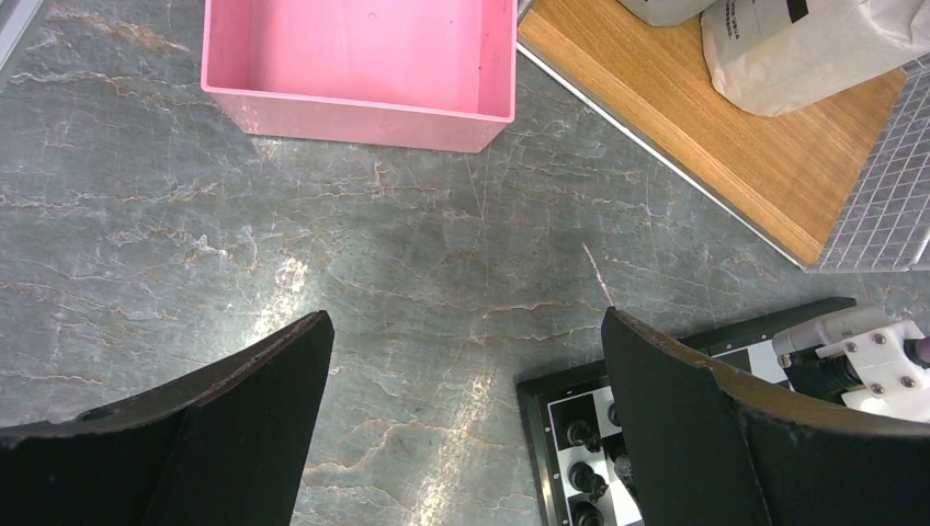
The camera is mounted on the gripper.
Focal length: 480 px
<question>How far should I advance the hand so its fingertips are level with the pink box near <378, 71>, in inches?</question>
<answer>approx. 8.2 in</answer>
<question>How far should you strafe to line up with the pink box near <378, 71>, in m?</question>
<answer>left by 0.058 m</answer>
